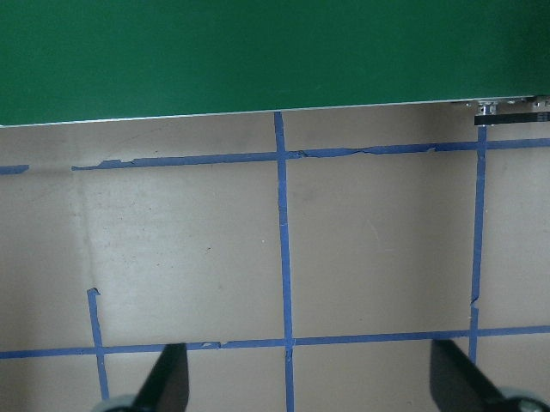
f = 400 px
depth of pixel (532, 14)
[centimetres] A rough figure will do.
Roughly 38 centimetres.

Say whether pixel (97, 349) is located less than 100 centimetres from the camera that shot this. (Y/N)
Y.

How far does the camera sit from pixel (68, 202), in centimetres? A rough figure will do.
Roughly 49 centimetres.

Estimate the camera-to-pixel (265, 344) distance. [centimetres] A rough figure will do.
Roughly 52 centimetres.

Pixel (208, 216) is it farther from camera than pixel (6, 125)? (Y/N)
Y.

